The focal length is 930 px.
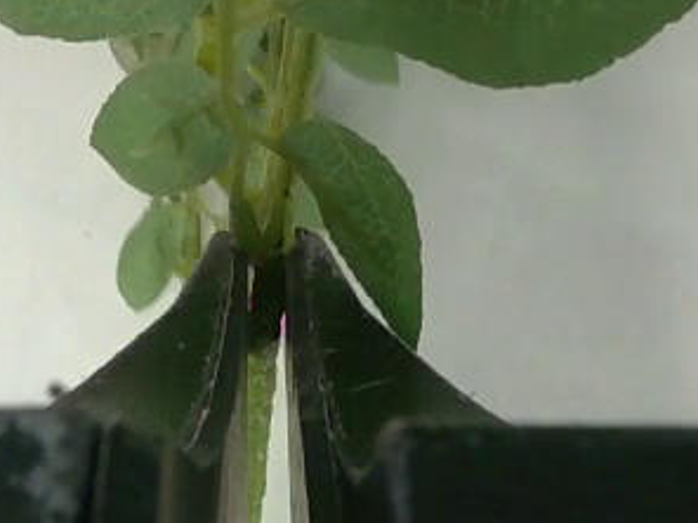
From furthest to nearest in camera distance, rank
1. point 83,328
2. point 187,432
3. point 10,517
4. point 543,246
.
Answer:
1. point 83,328
2. point 543,246
3. point 187,432
4. point 10,517

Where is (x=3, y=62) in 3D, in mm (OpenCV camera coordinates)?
(-130, -75, 333)

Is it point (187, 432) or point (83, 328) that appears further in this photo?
point (83, 328)

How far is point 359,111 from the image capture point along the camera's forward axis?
24.8 centimetres

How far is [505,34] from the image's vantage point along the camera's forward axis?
4.41 inches

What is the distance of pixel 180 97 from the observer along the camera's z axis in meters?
0.123

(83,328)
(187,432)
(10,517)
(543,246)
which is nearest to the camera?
(10,517)

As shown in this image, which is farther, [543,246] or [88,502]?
[543,246]

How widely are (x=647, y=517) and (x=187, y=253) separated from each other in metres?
0.235

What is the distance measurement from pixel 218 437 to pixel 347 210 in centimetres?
5.2

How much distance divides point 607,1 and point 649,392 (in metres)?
0.127

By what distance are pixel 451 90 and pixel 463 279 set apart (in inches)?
1.88

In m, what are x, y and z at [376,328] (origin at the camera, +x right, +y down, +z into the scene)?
(0.003, 0.007, 0.102)

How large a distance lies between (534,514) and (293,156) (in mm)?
92

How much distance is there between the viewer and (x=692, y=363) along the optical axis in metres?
0.210

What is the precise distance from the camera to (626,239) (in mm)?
215

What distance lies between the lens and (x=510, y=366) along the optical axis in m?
0.234

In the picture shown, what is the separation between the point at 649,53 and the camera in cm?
20.7

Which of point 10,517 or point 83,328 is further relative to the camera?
point 83,328

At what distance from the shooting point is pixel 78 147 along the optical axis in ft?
1.025

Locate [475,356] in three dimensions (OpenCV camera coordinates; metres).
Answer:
(0.031, 0.023, 0.239)

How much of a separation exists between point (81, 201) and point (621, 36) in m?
0.238

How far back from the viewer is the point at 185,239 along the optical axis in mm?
260
